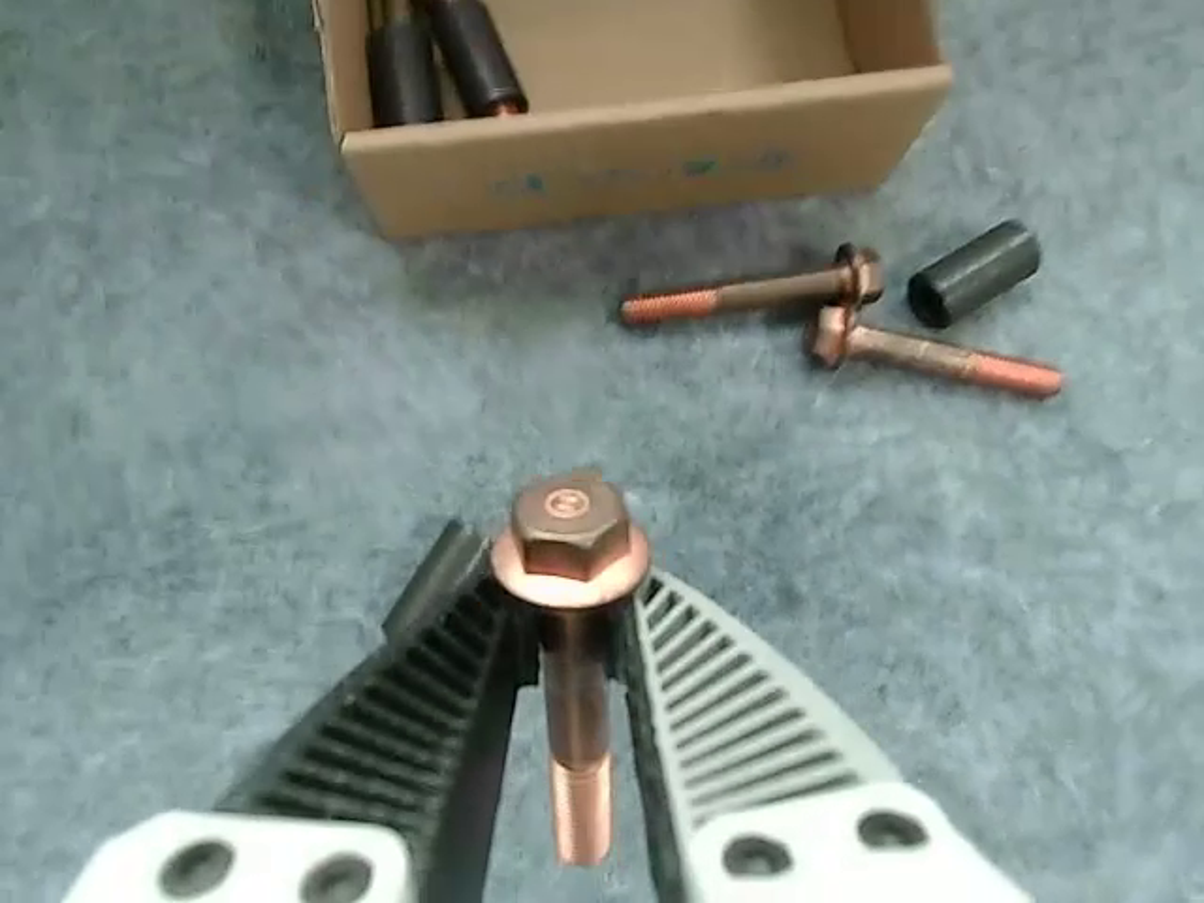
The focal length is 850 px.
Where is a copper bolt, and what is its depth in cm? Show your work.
Location: (838, 339)
Edges: (812, 330), (1050, 396)
Size in the image = sqrt((1050 - 812)**2 + (396 - 330)**2) = 247 px
Real size ~ 7.4 cm
Depth = focal length * real size / size in the image = 850 * 7.4 / 247 = 25.5 cm
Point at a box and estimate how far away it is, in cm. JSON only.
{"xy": [670, 104], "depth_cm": 20.8}
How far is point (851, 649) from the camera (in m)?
0.233
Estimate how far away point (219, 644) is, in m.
0.228
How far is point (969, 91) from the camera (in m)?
0.270
